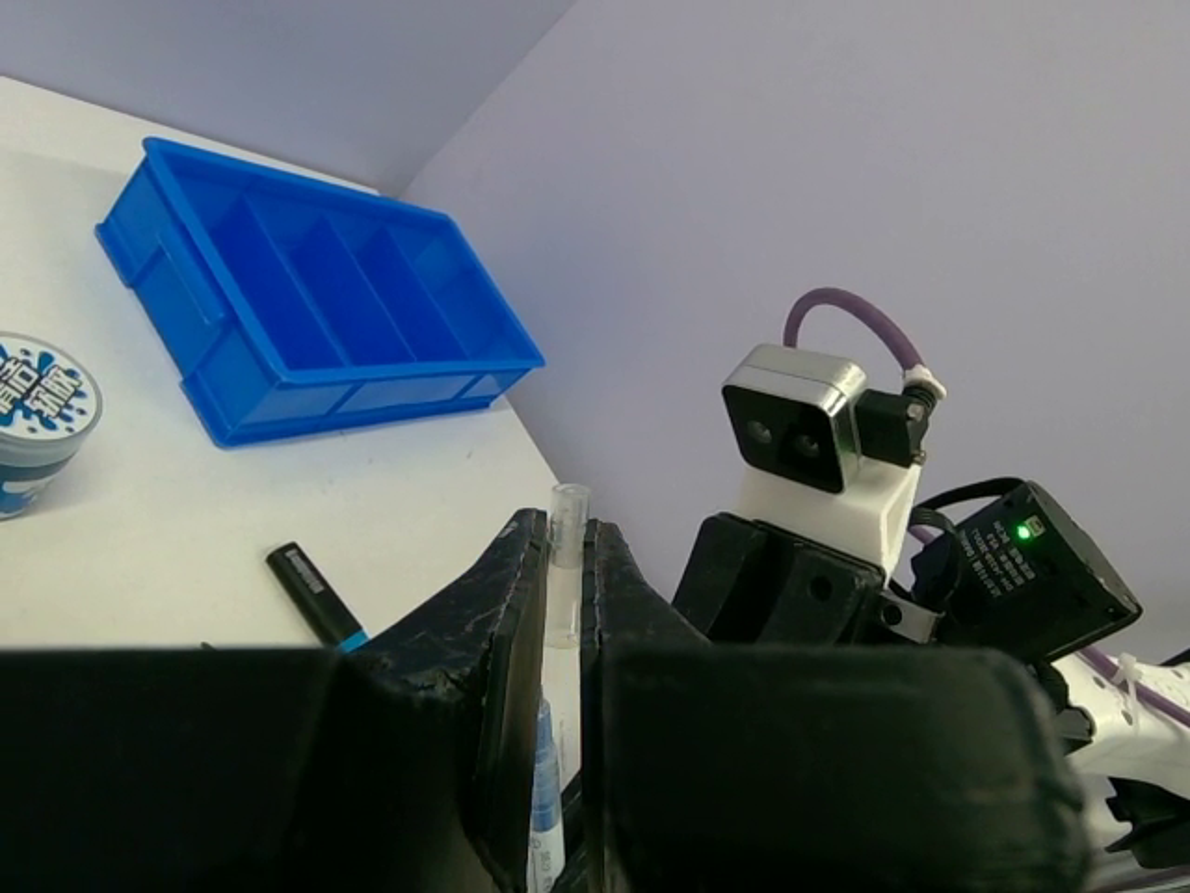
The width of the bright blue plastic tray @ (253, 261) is 34 cm.
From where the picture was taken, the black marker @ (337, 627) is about 46 cm away.
